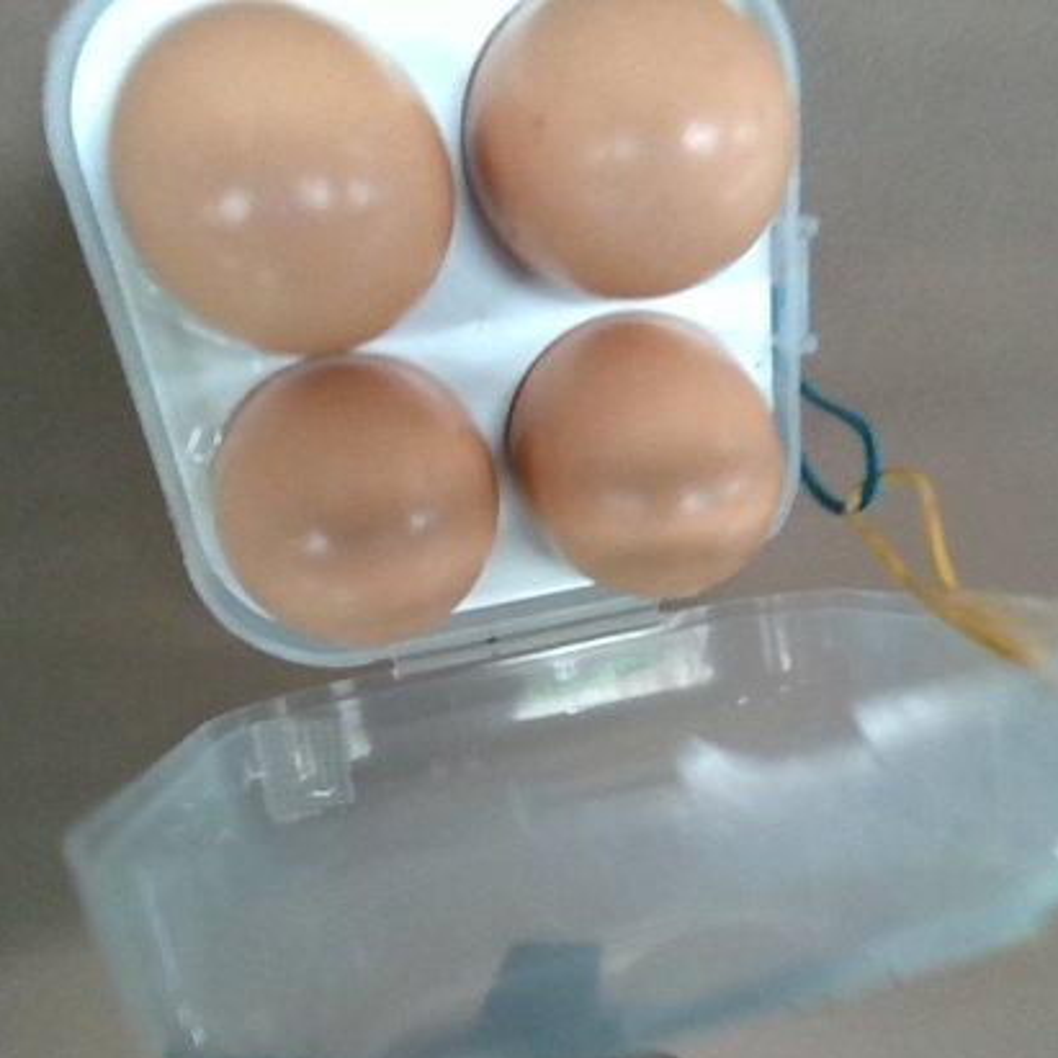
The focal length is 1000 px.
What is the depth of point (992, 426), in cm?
22.3
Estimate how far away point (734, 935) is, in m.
0.164
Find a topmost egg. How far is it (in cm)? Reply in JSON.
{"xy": [629, 122], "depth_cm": 12.0}
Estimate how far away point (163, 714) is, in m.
0.199
